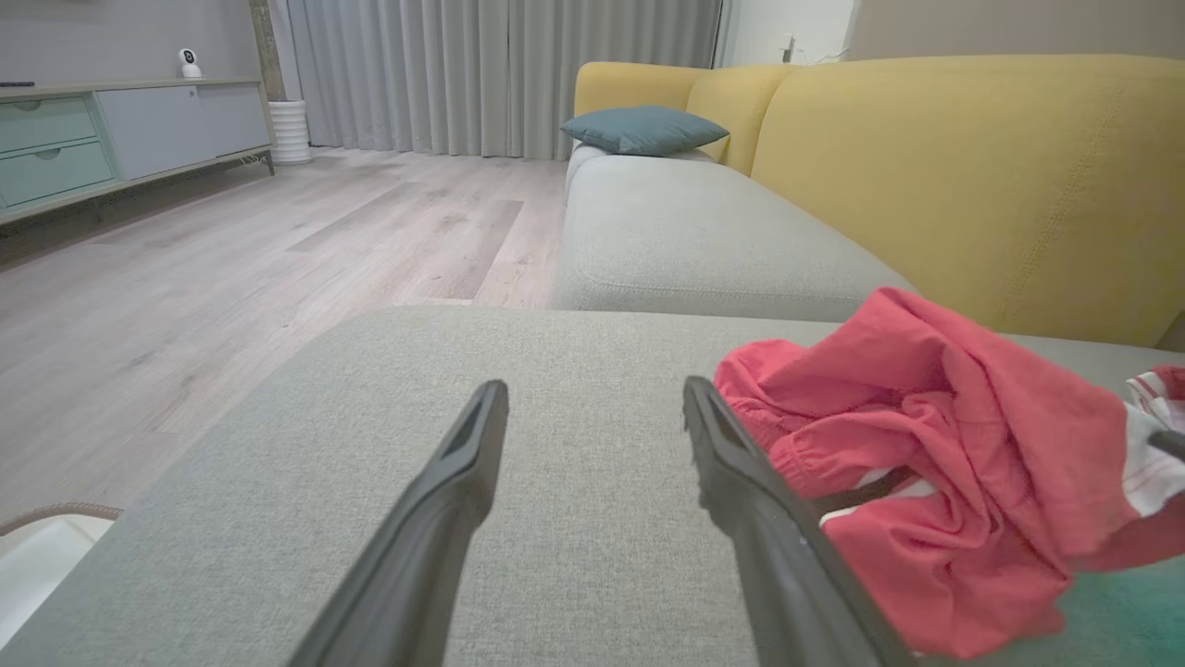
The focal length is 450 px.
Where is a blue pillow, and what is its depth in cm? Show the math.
Pixel: (640, 131)
Opposite edges: (563, 131), (727, 131)
Apparent size = 727 - 563 = 164 px
Real size ≈ 62.7 cm
Distance = focal length · real size / apparent size = 450 · 62.7 / 164 = 172.0 cm
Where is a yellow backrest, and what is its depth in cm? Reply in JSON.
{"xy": [989, 165], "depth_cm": 61.6}
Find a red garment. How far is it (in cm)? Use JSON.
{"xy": [915, 392], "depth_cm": 19.8}
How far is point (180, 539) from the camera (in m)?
0.23
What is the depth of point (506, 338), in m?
0.41
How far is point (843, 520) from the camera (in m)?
0.19
